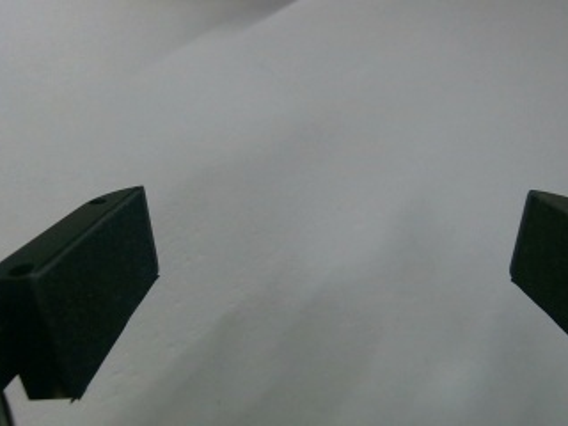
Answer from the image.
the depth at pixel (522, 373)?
11.9 centimeters
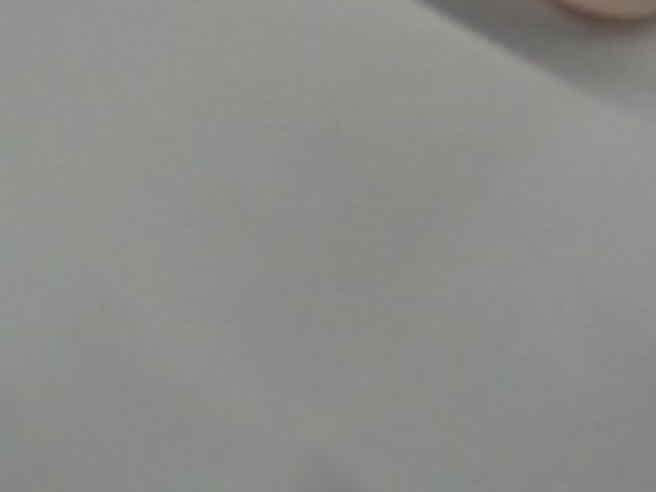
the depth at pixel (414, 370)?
17.1 centimeters
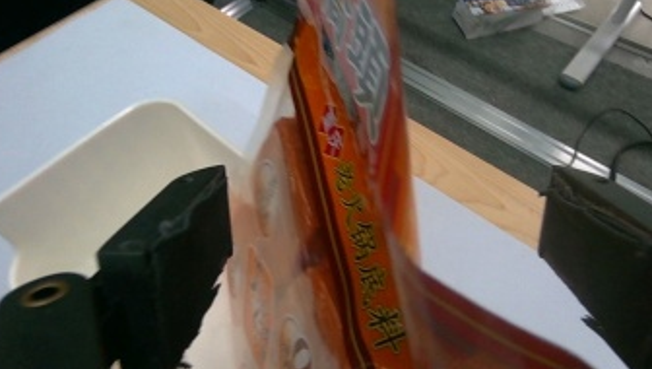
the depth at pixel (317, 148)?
15.4 centimeters
